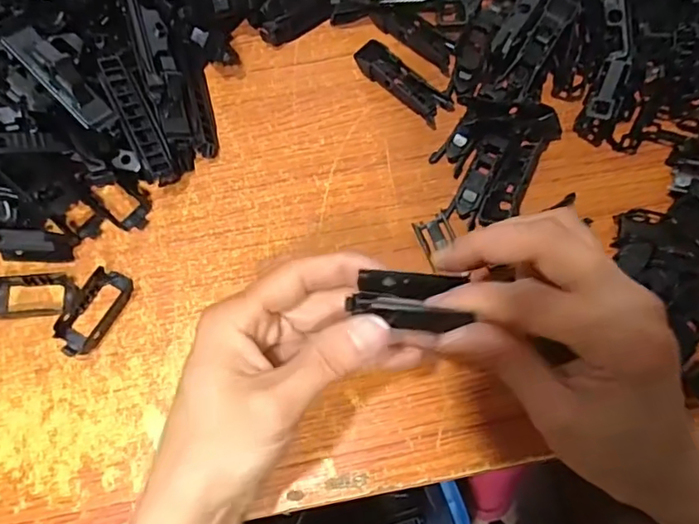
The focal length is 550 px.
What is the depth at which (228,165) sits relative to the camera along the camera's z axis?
1.129 ft

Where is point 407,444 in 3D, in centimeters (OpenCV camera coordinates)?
(3.1, 9.7, 29.5)

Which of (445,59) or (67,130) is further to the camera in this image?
(445,59)

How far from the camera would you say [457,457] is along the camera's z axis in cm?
29.2

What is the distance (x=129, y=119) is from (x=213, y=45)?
7.5 centimetres

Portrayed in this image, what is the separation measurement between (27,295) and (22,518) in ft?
0.388

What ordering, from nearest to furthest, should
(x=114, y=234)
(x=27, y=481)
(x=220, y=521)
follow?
1. (x=220, y=521)
2. (x=27, y=481)
3. (x=114, y=234)

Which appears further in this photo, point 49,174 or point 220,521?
point 49,174

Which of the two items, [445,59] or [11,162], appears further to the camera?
[445,59]

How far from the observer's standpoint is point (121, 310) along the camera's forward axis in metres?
0.315

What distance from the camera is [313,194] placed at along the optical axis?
339 millimetres

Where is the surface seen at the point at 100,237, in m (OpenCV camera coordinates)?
(-0.148, -0.015, 0.330)

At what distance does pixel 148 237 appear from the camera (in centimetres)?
33.0

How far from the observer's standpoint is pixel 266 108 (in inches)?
13.98

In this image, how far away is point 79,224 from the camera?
33.2 centimetres

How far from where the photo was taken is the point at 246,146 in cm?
34.8

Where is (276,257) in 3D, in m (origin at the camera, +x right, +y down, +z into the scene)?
(-0.043, -0.003, 0.327)

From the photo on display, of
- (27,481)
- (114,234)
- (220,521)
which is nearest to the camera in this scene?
(220,521)

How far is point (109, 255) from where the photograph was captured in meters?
0.327

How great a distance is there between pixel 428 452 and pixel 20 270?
0.254m

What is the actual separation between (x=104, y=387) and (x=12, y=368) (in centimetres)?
5.4

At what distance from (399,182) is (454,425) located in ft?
0.477

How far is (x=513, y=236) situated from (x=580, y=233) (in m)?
0.025
